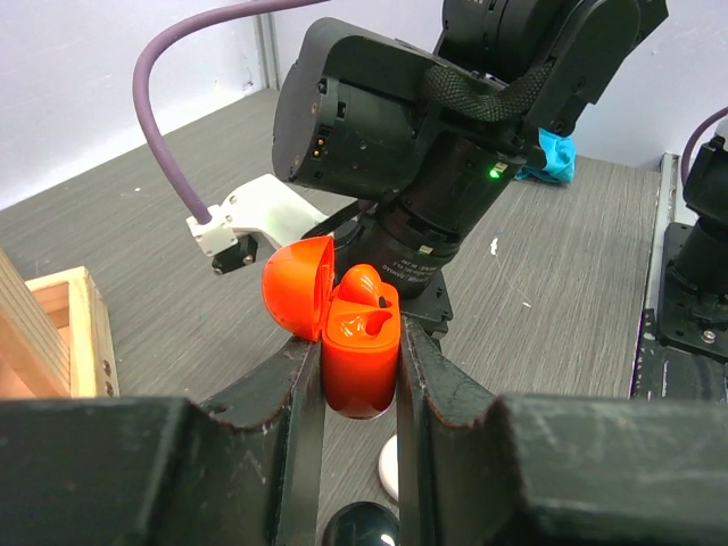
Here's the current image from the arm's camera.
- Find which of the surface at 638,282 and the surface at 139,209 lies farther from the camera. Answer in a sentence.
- The surface at 139,209 lies farther out.
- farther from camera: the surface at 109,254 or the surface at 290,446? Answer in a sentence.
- I think the surface at 109,254.
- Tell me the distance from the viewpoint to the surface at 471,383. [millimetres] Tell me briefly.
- 89 millimetres.
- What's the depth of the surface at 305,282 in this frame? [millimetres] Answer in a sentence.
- The depth is 109 millimetres.
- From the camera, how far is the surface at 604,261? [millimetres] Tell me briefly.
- 466 millimetres, roughly.
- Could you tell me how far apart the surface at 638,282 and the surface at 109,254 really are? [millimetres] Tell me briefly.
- 549 millimetres
